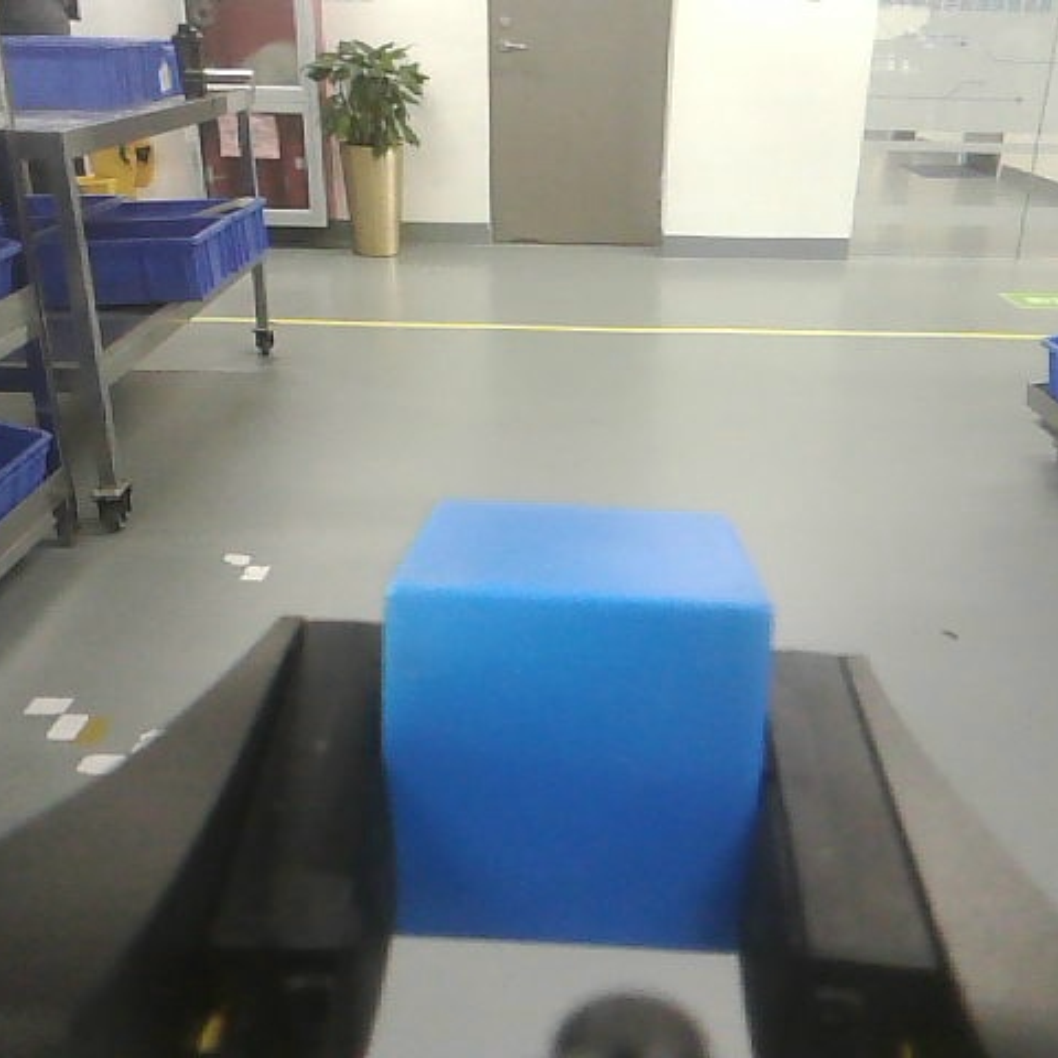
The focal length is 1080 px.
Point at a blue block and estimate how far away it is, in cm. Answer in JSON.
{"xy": [576, 684], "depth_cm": 9.0}
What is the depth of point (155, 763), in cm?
8.8
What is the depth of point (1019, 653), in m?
2.01
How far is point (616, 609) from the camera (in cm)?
8.8
